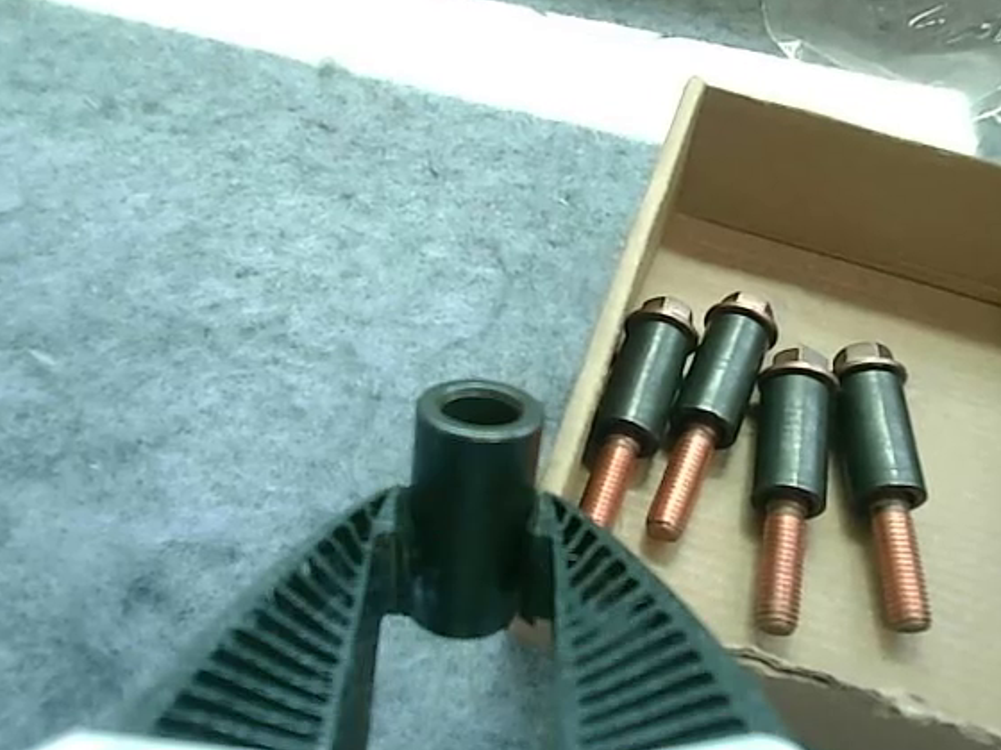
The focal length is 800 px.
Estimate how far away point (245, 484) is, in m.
0.20
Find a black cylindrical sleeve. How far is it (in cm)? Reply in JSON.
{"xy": [476, 468], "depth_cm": 11.3}
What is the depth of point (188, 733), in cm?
7.7
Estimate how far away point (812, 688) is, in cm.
14.2
